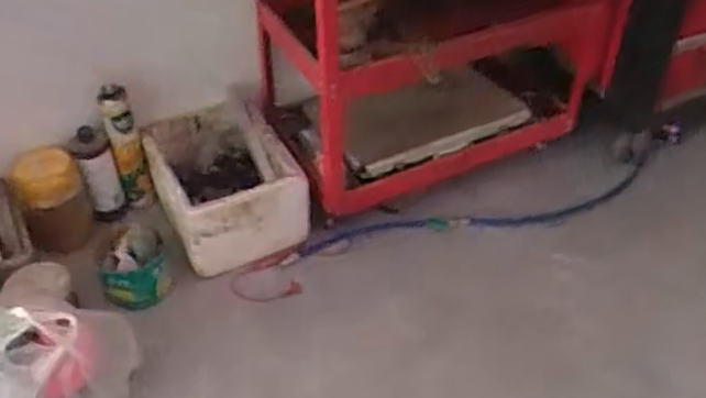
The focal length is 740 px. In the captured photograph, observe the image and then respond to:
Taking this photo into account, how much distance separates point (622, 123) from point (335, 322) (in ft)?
2.655

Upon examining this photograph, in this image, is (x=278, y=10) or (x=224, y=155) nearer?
(x=224, y=155)

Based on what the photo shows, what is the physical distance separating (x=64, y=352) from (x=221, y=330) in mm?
431

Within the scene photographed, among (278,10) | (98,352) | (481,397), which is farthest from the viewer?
(278,10)

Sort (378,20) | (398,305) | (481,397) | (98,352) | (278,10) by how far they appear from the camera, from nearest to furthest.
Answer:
1. (98,352)
2. (481,397)
3. (398,305)
4. (378,20)
5. (278,10)

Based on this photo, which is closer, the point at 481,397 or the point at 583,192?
the point at 481,397

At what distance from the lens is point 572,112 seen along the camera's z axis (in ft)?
5.450

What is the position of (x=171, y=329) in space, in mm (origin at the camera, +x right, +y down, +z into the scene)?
(-370, 265, 1502)

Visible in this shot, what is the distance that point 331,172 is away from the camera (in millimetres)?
1495

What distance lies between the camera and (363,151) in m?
1.511

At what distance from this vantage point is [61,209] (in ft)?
4.897

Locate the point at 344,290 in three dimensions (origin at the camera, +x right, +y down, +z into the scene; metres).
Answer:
(-0.017, 0.184, 1.482)

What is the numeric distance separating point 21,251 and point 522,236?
3.345ft

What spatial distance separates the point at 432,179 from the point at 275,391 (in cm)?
56.7

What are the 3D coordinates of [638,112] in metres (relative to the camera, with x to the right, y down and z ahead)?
(0.658, -0.199, 1.704)

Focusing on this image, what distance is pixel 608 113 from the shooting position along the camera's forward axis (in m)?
1.687

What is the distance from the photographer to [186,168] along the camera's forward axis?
1.642m

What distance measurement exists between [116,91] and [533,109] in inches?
37.34

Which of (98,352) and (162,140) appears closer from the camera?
(98,352)

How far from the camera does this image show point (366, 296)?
1488 mm

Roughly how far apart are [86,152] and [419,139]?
0.669 meters

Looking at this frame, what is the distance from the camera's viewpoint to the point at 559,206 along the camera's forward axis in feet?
5.605

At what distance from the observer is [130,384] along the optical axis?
4.102 ft
